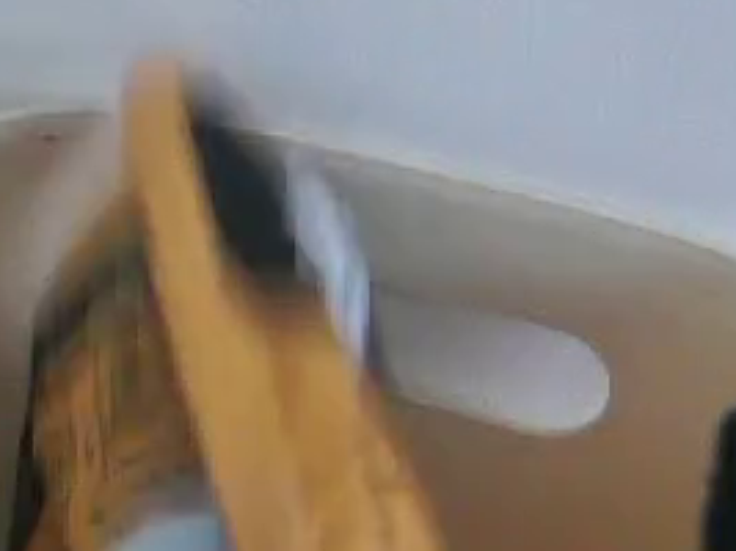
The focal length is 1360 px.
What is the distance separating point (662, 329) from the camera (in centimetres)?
21.1

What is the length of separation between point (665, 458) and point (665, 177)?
0.176 ft

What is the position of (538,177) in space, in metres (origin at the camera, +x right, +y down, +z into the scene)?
(0.025, -0.014, 0.201)

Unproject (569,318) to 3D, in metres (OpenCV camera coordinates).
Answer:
(0.031, 0.006, 0.215)

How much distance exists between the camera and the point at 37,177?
20.5cm

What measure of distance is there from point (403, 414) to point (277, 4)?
8.1 centimetres

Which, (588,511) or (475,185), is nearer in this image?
(475,185)

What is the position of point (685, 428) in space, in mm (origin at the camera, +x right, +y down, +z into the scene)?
(50, 24, 222)

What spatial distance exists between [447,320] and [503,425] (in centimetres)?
2.4

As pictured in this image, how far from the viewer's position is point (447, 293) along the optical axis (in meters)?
0.215

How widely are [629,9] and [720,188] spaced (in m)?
0.033

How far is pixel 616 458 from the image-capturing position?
0.231 meters

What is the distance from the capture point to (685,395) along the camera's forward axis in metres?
0.218

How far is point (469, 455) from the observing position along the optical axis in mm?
239

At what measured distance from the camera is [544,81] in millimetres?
188

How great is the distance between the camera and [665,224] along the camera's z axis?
20.1cm

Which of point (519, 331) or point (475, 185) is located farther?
point (519, 331)

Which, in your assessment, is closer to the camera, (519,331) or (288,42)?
(288,42)

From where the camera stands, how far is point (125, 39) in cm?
20.0

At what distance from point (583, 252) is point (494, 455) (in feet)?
0.165
